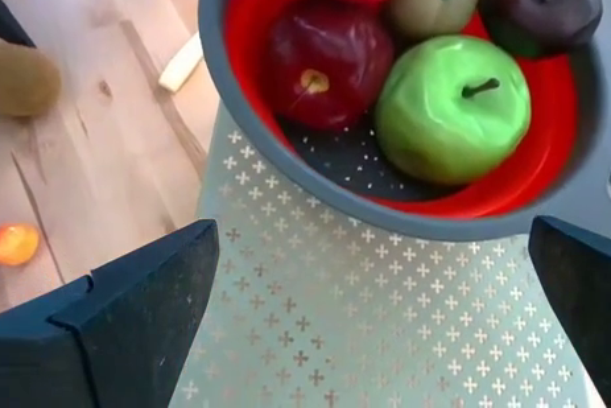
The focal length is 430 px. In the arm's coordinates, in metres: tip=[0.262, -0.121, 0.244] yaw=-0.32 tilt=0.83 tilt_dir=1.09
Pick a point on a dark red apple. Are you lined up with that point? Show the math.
Dark red apple: at (327, 46)
Going straight down, the gripper lands at: (324, 309)
Offset right in the image ~ -0.011 m
Offset up in the image ~ 0.102 m
Image right, in the arm's axes = (cos(yaw), sin(yaw)) = (cos(-0.32), sin(-0.32)) = (0.949, -0.315)
Image up, in the arm's axes = (-sin(yaw), cos(yaw)) = (0.315, 0.949)
Move = offset right * image right + offset up * image up = -0.011 * (0.949, -0.315) + 0.102 * (0.315, 0.949) = (0.022, 0.100) m
Target = tip + move = (0.262, -0.121) + (0.022, 0.100) = (0.284, -0.021) m
Distance to move = sqrt(0.022**2 + 0.100**2) = 0.102 m
Lined up (within 0.02 m)? 0.102 >= 0.02, so no
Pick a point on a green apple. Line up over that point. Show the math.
Green apple: at (454, 104)
Going straight down, the gripper lands at: (324, 309)
Offset right in the image ~ 0.050 m
Offset up in the image ~ 0.083 m
Image right, in the arm's axes = (cos(yaw), sin(yaw)) = (cos(-0.32), sin(-0.32)) = (0.949, -0.315)
Image up, in the arm's axes = (-sin(yaw), cos(yaw)) = (0.315, 0.949)
Move = offset right * image right + offset up * image up = 0.050 * (0.949, -0.315) + 0.083 * (0.315, 0.949) = (0.074, 0.063) m
Target = tip + move = (0.262, -0.121) + (0.074, 0.063) = (0.336, -0.058) m
Distance to move = sqrt(0.074**2 + 0.063**2) = 0.097 m
Lined up before the move (within 0.02 m)? 0.097 >= 0.02, so no
